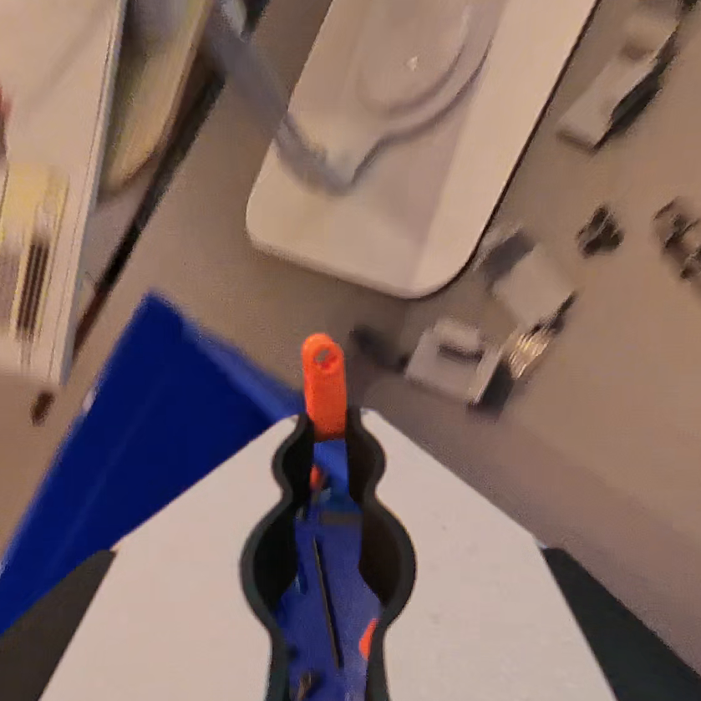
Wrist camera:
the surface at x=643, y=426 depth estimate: 0.259 meters
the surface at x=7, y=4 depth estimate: 0.208 meters
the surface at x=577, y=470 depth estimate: 0.267 meters
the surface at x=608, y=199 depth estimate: 0.303 meters
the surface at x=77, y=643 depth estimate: 0.073 meters
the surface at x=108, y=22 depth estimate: 0.209 meters
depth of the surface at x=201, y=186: 0.480 meters
